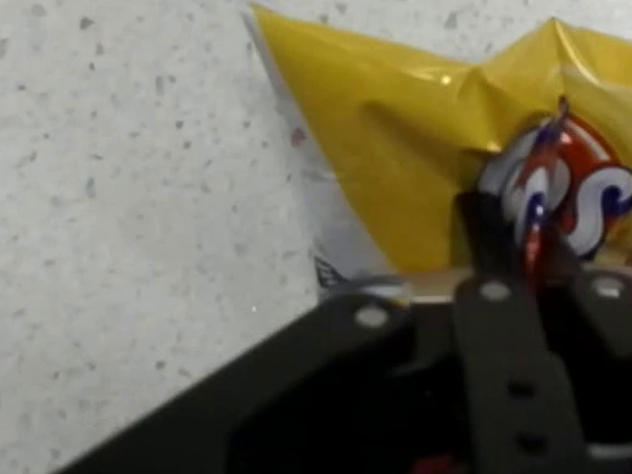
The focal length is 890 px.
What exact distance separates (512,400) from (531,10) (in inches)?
5.26

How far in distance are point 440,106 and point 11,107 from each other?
0.10 m

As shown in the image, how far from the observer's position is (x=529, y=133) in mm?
156

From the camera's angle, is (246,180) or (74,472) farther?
(246,180)

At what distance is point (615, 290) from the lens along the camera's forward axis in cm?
12.7

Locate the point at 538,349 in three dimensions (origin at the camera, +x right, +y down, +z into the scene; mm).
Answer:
(27, 13, 108)

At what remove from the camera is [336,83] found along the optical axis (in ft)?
0.53

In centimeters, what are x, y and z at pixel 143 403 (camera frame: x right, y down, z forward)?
(-4.1, 3.9, 21.7)

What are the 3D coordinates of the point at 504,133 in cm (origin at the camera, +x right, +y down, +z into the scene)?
(3.4, -1.9, 15.9)

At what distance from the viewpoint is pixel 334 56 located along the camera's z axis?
16.2cm

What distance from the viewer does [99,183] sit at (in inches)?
8.22

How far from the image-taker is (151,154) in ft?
0.68

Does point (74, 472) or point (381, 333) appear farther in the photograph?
point (381, 333)

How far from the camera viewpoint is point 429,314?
13.1cm

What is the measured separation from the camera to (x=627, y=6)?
0.679 feet

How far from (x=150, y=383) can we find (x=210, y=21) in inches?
3.41

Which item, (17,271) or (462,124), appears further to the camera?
(17,271)

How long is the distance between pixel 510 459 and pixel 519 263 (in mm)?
56

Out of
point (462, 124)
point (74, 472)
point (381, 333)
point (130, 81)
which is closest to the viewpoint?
point (74, 472)

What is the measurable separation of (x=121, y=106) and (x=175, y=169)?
0.76 inches

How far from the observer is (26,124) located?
20.7cm

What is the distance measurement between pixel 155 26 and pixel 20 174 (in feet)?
0.15

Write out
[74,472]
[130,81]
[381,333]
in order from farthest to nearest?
[130,81], [381,333], [74,472]
